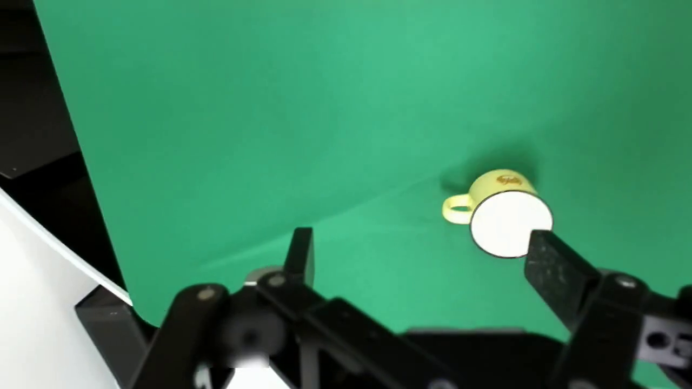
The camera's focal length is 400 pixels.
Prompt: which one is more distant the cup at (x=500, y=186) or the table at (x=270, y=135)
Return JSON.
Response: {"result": "table"}

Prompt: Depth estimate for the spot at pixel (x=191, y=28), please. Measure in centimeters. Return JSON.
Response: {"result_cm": 52.9}

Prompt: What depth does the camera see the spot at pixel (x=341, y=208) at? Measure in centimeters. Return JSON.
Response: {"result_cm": 60.1}

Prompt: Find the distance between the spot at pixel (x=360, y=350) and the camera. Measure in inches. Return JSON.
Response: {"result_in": 3.2}

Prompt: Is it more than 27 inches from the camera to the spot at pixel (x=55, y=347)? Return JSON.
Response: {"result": true}

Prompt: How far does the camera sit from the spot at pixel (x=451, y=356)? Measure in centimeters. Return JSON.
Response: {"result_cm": 8.7}

